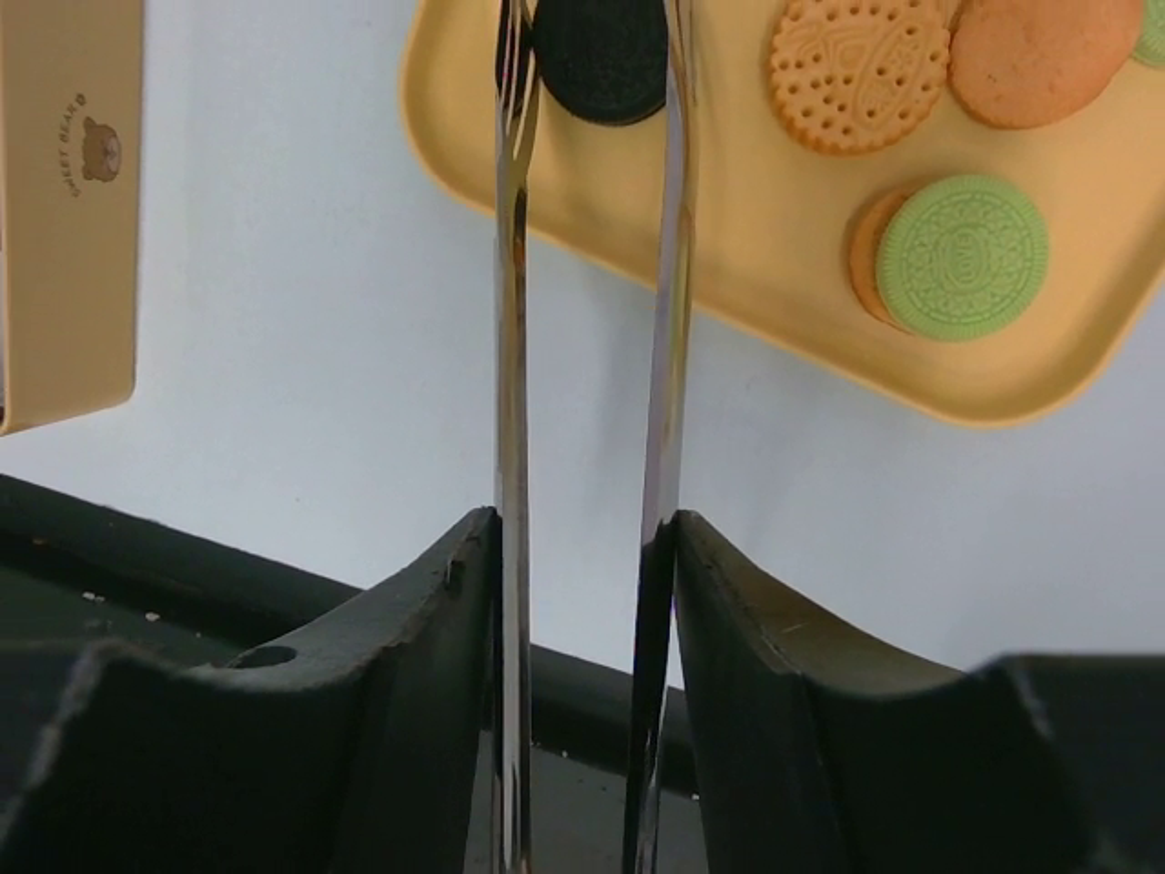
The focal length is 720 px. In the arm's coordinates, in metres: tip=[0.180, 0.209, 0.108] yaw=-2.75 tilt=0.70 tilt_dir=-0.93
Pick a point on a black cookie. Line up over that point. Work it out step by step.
Black cookie: at (601, 59)
Where the gripper would land: (643, 436)
Offset right in the image ≈ -0.009 m
Offset up in the image ≈ 0.109 m
Image right, in the arm's axes = (cos(yaw), sin(yaw)) = (cos(-2.75), sin(-2.75)) = (-0.924, -0.382)
Image up, in the arm's axes = (-sin(yaw), cos(yaw)) = (0.382, -0.924)
Move = offset right × image right + offset up × image up = -0.009 × (-0.924, -0.382) + 0.109 × (0.382, -0.924) = (0.050, -0.097) m
Target = tip + move = (0.180, 0.209) + (0.050, -0.097) = (0.230, 0.112) m
Distance to move = √(0.050² + (-0.097)²) = 0.109 m
Lined up to begin with (within 0.02 m)? 0.109 ≥ 0.02, so no
